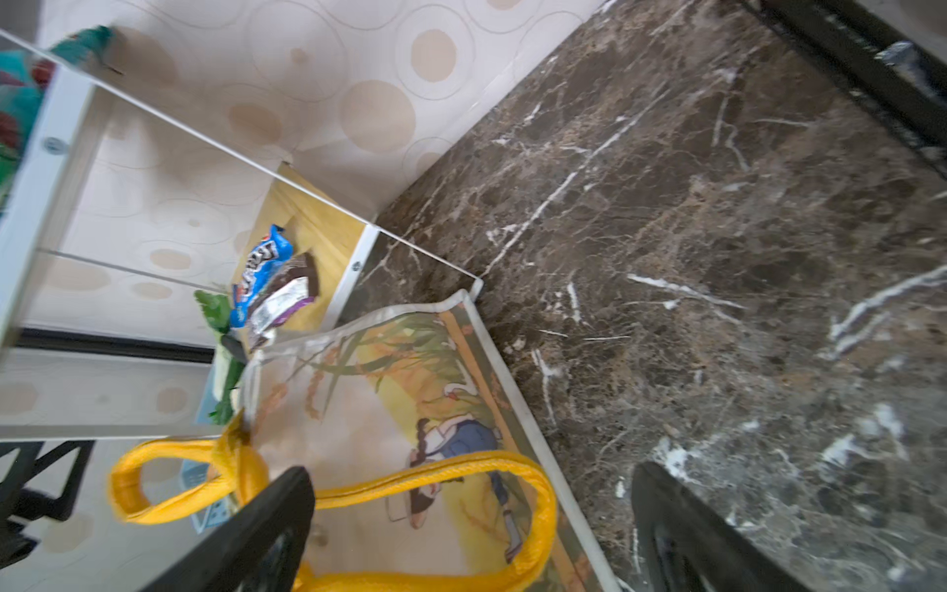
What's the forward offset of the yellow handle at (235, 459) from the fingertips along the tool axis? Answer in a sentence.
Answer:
For the fingertips to be even with the yellow handle at (235, 459), the arm must advance 8.6 centimeters.
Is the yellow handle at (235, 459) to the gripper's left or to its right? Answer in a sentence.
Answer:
The lateral correction needed for the yellow handle at (235, 459) is to the left.
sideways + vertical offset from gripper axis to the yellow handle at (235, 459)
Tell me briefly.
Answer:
It's 15.2 centimeters to the left and 9.9 centimeters down.
